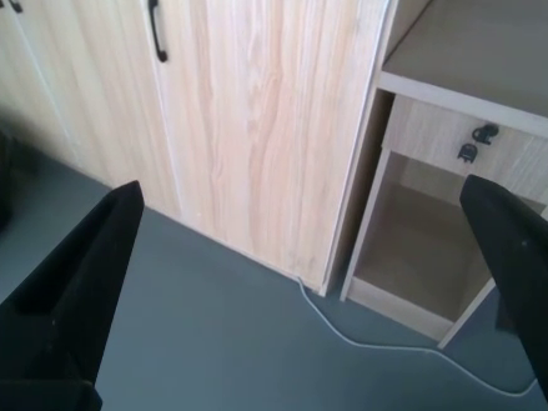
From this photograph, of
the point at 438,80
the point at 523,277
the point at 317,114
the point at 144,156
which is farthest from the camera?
the point at 144,156

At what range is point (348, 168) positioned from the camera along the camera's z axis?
0.778 m

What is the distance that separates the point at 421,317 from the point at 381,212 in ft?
0.930

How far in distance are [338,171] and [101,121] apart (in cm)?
63.4

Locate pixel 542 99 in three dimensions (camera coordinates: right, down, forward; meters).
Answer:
(0.382, -0.151, 0.600)

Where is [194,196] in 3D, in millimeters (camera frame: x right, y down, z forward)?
(-208, -21, 1077)

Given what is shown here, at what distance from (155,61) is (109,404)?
0.774 meters

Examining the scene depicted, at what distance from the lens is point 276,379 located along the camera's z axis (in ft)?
3.308

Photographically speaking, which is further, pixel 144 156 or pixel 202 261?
pixel 202 261

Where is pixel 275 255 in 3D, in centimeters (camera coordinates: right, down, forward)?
(0.4, 13.3, 108.1)

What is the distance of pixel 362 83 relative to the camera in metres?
0.654

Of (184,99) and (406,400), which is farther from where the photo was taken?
(406,400)

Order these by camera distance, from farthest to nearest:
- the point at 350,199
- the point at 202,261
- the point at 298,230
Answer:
1. the point at 202,261
2. the point at 298,230
3. the point at 350,199

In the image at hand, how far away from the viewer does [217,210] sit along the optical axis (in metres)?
1.068

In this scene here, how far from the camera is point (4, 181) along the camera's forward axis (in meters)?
1.134

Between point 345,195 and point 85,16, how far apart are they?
2.097 ft

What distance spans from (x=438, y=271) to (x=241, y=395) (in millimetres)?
587

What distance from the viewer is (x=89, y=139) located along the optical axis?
3.708ft

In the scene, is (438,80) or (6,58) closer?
(438,80)

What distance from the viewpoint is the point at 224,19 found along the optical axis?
0.690 metres

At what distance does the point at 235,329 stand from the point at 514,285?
1.039m

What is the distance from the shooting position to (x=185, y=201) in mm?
1116

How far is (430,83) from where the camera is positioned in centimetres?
61.4
